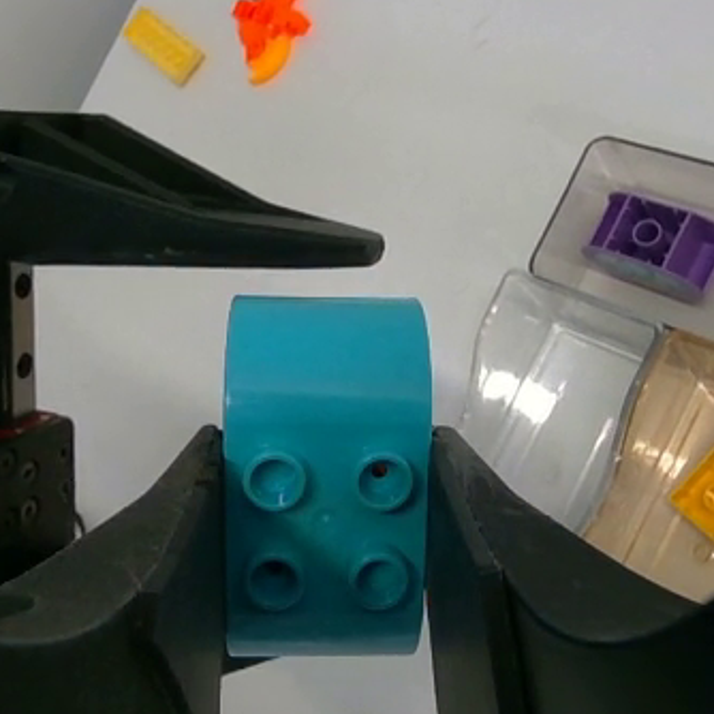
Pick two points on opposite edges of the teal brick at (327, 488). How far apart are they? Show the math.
True size ~ 5.7 cm
Opposite edges: (327, 298), (327, 655)
Apparent size = 655 - 298 = 357 px
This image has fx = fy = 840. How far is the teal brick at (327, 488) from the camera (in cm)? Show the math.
Distance = focal length * true size / apparent size = 840 * 5.7 / 357 = 13.4 cm
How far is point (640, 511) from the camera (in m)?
0.393
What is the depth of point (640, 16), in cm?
47.1
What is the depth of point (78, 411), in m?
0.615
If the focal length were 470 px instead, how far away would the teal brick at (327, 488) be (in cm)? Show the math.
Distance = focal length * true size / apparent size = 470 * 5.7 / 357 = 7.5 cm
